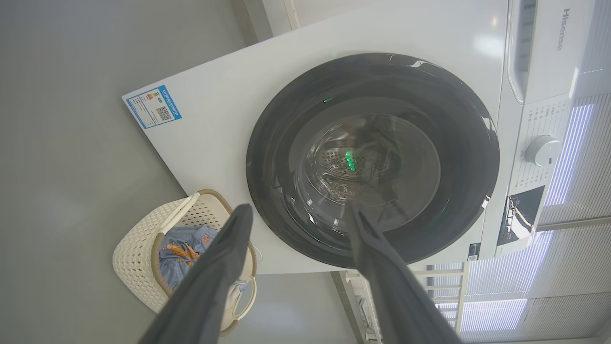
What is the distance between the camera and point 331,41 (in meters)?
0.357

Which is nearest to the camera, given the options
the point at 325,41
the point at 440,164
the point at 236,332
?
the point at 325,41

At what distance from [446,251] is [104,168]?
746 millimetres

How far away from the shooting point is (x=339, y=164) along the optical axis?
0.525 metres

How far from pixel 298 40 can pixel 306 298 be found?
4.038 ft

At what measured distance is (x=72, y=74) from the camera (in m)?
0.411

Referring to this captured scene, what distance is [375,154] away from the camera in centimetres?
49.5

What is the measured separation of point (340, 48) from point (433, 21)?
13.0 cm

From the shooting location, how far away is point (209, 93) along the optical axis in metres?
0.430

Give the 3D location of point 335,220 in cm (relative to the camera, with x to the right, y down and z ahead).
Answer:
(7.3, 13.0, 57.0)

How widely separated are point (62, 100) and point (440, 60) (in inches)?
24.51

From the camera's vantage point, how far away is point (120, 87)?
19.58 inches

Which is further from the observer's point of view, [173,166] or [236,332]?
[236,332]

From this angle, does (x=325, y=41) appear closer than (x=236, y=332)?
Yes

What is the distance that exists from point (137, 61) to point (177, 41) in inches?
7.36

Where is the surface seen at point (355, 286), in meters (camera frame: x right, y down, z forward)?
(0.379, 0.902, 1.758)

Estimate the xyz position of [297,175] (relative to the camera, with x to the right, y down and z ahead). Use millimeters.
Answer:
(-16, 20, 510)

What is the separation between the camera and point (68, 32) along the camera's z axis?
413mm

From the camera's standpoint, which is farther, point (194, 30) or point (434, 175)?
point (194, 30)

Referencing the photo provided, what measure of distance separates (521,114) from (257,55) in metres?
0.433

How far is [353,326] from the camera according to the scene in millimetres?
1819

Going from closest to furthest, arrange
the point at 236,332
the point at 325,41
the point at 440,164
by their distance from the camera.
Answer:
the point at 325,41, the point at 440,164, the point at 236,332

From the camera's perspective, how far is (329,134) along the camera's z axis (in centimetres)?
46.8
